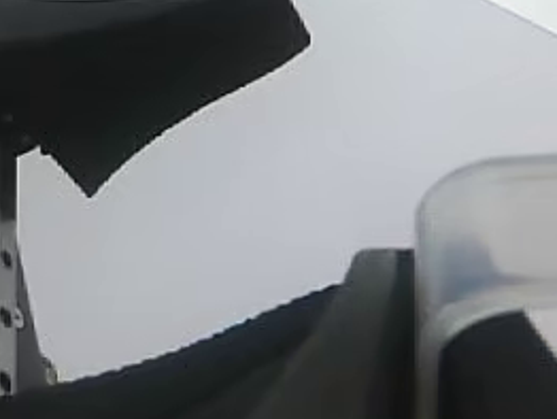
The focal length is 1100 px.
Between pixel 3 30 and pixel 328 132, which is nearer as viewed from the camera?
pixel 3 30

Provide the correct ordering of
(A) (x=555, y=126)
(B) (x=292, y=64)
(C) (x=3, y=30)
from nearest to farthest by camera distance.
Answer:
1. (C) (x=3, y=30)
2. (A) (x=555, y=126)
3. (B) (x=292, y=64)

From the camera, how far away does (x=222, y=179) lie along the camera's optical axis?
0.61 meters

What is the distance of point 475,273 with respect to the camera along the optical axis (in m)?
0.11

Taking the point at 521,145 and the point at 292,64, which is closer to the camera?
the point at 521,145

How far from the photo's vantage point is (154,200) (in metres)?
0.63

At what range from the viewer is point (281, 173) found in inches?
23.23

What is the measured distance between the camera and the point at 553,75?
528 mm

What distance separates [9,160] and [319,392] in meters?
0.18

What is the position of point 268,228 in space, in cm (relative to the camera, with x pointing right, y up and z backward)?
(-0.4, -1.0, -57.5)

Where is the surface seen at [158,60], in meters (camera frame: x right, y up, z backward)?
(-0.027, 0.033, -0.247)

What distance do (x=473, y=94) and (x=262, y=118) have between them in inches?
5.07

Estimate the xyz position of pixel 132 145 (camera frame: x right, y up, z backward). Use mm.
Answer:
(-34, 15, -262)

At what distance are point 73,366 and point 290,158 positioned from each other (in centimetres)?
15.3

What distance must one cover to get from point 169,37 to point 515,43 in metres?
0.34

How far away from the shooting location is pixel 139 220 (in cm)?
62.4

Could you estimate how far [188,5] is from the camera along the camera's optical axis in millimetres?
240

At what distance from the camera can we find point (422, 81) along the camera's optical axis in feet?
1.88

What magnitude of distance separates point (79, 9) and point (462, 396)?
0.17 m

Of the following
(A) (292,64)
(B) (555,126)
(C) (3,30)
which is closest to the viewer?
(C) (3,30)

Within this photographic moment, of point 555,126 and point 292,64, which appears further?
point 292,64

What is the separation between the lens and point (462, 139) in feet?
1.77

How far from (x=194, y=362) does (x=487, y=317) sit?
0.270 feet
